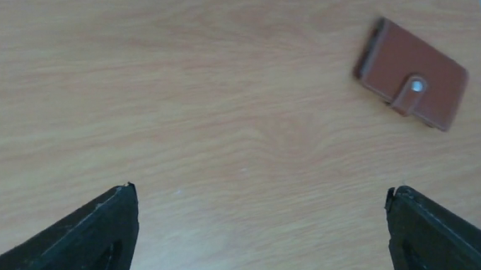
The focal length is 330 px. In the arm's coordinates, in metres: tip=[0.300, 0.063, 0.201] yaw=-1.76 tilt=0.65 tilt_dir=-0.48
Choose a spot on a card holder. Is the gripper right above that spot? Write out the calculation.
Card holder: at (411, 84)
Spot straight below the gripper: (213, 164)
Error right in the image ≈ 0.184 m
Error up in the image ≈ 0.074 m
Image right, in the arm's axes = (cos(yaw), sin(yaw)) = (cos(-1.76), sin(-1.76)) = (-0.188, -0.982)
Image up, in the arm's axes = (-sin(yaw), cos(yaw)) = (0.982, -0.188)
Move = error right × image right + error up × image up = 0.184 × (-0.188, -0.982) + 0.074 × (0.982, -0.188) = (0.038, -0.195) m
Target = tip + move = (0.300, 0.063) + (0.038, -0.195) = (0.338, -0.132) m
Length of the move = √(0.038² + (-0.195)²) = 0.199 m
Lined up (within 0.02 m)? 0.199 ≥ 0.02, so no
